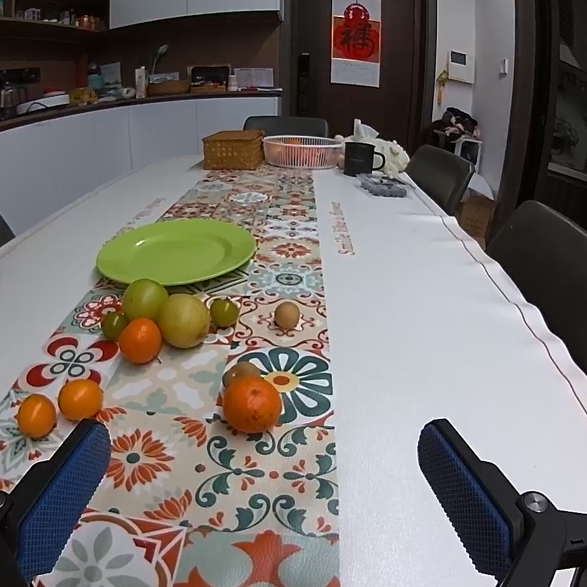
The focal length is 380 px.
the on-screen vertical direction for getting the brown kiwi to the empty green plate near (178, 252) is up
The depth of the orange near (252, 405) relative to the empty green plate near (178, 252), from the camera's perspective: closer.
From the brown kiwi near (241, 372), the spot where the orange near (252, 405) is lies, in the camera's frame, 0.9cm to the right, 1.7cm down and 3.8cm back.
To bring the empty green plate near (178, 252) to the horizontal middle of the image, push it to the right.
